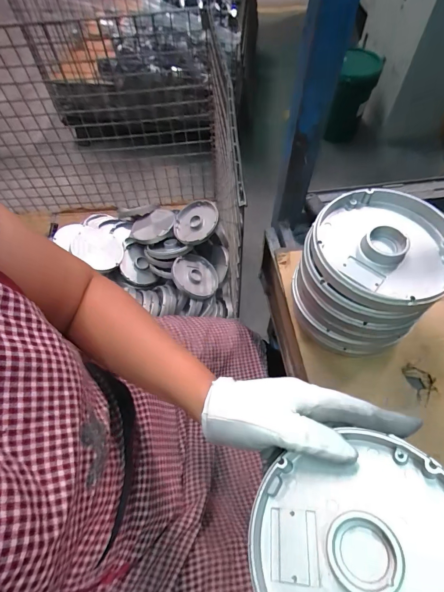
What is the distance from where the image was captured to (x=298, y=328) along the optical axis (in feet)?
1.420

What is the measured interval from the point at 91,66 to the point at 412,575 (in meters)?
1.956

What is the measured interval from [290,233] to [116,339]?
1.417ft

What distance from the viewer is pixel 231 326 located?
66.9 centimetres

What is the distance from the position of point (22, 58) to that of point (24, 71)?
33 mm

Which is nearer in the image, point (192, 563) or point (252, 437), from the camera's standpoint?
point (252, 437)

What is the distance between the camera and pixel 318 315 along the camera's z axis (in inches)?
14.39

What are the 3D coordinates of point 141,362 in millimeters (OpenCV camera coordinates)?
(-78, 64, 317)

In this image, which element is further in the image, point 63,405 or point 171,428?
point 171,428

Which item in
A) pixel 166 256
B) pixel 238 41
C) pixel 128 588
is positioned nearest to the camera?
pixel 128 588

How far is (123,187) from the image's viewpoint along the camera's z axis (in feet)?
4.462

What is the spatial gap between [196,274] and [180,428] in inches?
20.76

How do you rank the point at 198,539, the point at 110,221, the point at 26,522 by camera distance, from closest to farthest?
the point at 26,522, the point at 198,539, the point at 110,221

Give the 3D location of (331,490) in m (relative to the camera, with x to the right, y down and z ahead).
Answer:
(0.077, 0.137, 0.231)

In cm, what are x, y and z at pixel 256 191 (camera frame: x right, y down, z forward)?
(16.1, -48.6, 153.3)

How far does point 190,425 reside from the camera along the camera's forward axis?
0.500 meters

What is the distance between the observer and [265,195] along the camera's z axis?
1.522m

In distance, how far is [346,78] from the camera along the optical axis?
159.8cm

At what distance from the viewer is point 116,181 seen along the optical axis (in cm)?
132.8

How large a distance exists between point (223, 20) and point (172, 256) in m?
1.275

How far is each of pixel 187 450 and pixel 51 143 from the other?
3.798 ft

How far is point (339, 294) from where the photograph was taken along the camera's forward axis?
1.034 feet

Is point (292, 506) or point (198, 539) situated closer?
point (292, 506)
